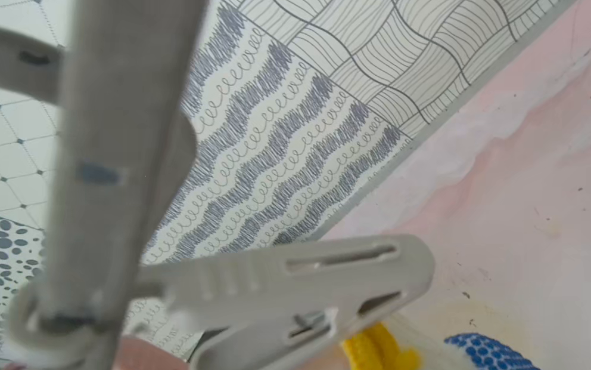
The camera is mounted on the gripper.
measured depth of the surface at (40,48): 9 centimeters
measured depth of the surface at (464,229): 35 centimeters
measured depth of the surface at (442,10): 39 centimeters
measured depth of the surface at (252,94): 47 centimeters
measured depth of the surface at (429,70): 44 centimeters
